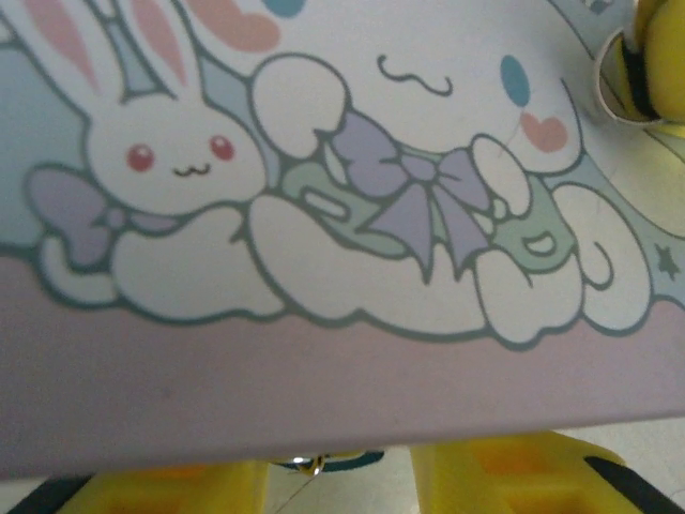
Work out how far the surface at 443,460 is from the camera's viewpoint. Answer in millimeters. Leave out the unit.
63
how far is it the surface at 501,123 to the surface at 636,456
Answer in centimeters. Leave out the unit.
17.1
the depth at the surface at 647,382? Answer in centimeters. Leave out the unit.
5.2
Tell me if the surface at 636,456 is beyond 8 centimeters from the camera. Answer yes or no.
Yes.
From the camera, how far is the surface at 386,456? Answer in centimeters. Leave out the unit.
11.5
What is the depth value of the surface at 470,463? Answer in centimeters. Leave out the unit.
6.3
